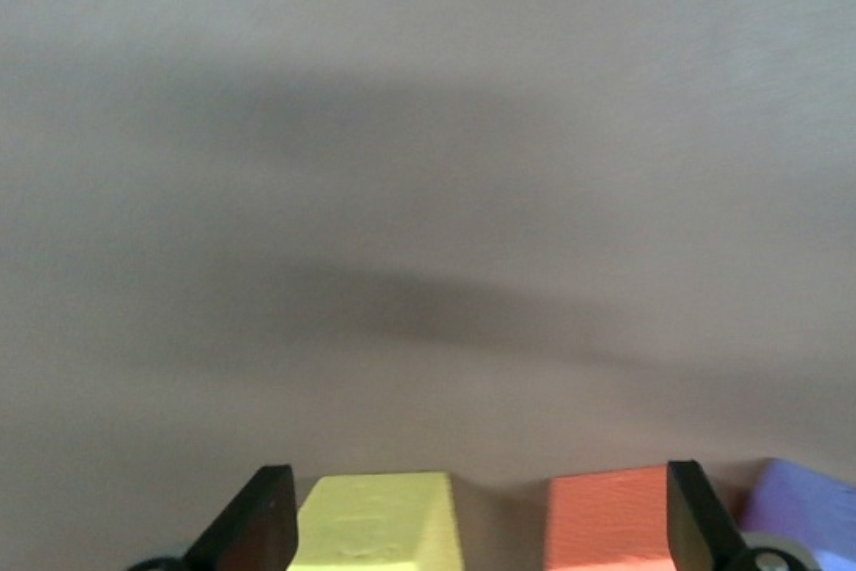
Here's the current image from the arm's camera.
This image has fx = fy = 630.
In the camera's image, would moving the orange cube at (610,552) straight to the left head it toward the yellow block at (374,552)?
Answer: yes
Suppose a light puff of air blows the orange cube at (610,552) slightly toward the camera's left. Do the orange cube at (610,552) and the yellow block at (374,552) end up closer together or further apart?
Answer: closer together
